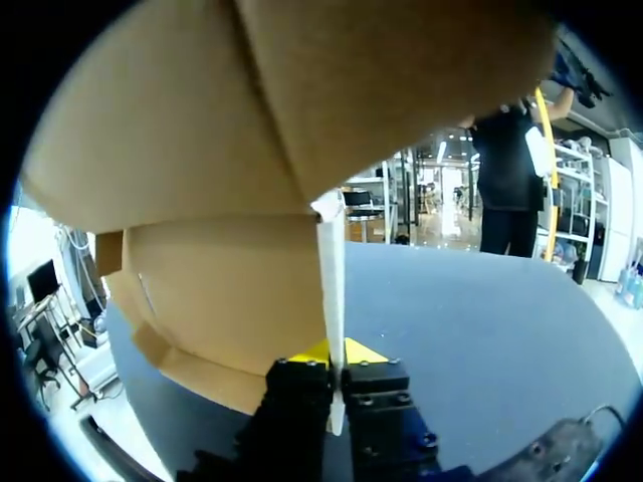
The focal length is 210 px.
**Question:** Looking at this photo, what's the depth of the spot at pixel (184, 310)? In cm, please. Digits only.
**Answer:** 14.2

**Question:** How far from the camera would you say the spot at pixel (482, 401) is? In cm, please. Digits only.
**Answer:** 12.3

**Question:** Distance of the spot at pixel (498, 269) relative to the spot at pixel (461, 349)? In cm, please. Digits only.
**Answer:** 31.3

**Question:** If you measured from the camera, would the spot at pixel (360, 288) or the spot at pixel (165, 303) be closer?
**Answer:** spot at pixel (165, 303)

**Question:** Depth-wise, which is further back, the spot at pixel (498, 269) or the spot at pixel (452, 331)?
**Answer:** spot at pixel (498, 269)

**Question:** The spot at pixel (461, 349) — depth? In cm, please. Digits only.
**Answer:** 19.5

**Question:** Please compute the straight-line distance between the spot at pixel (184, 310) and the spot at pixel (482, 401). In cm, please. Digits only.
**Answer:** 27.8

